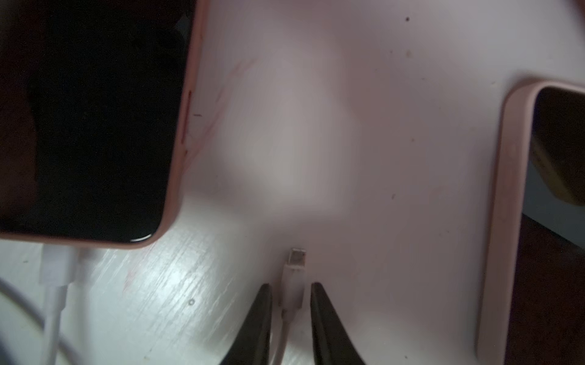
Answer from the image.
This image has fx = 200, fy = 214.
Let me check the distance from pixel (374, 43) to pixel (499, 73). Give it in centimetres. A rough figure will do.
approximately 8 cm
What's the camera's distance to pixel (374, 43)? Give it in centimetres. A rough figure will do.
approximately 10 cm
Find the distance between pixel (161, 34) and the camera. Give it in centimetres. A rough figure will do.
approximately 8 cm
